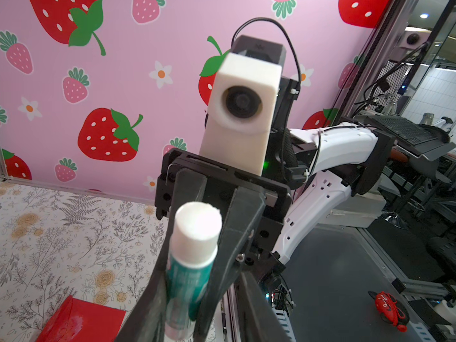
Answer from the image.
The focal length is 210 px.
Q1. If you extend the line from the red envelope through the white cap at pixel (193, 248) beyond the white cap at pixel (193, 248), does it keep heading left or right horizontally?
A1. Right

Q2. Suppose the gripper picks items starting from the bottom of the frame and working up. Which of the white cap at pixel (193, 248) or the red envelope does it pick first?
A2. The red envelope

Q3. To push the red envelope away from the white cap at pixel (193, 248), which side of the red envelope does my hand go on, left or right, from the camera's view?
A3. Right

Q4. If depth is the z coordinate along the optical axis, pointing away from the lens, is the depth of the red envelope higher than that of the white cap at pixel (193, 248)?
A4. Yes

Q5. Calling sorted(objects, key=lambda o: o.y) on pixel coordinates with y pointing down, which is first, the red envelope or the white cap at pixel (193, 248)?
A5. The white cap

